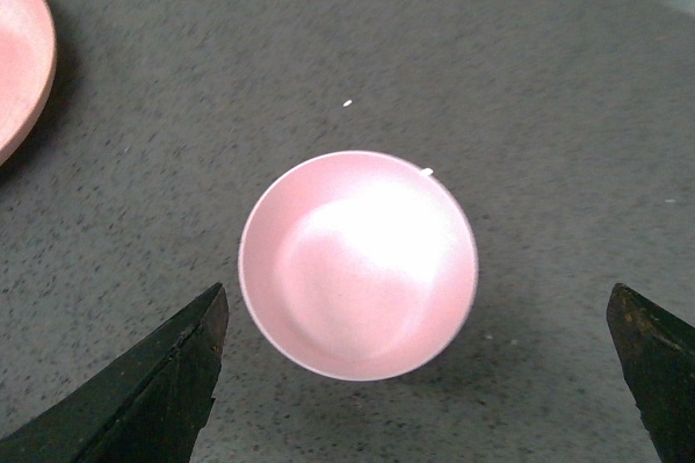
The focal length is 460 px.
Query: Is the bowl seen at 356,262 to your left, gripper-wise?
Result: Yes
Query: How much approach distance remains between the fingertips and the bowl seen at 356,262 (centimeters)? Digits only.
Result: 14.0
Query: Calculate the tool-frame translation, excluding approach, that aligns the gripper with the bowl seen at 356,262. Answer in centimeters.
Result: 1.7 left and 10.3 down
